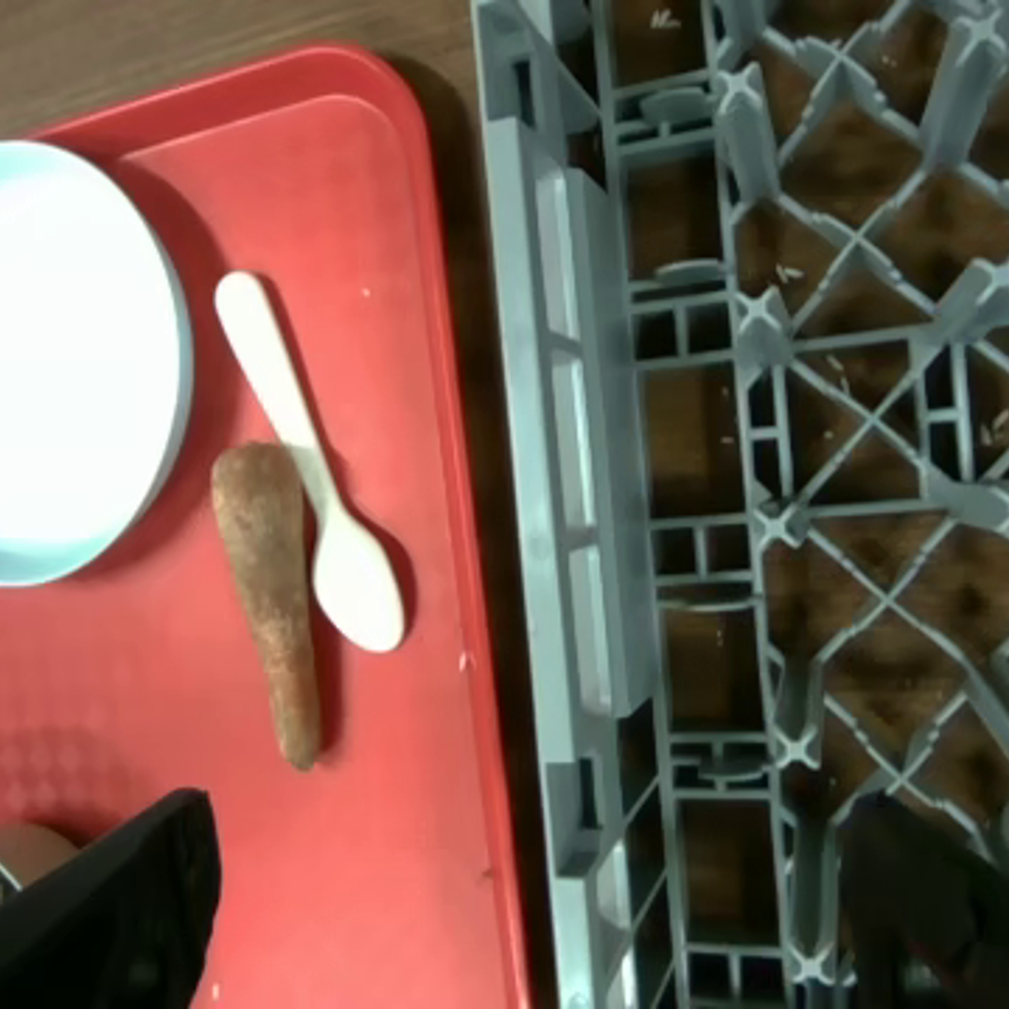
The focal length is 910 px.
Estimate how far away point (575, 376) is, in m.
0.256
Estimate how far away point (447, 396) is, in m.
0.325
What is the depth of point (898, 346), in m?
0.279
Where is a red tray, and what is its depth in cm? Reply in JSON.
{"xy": [79, 685], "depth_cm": 39.7}
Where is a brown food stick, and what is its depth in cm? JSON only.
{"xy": [253, 466], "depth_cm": 33.2}
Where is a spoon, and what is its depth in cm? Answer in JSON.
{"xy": [354, 575], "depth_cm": 34.0}
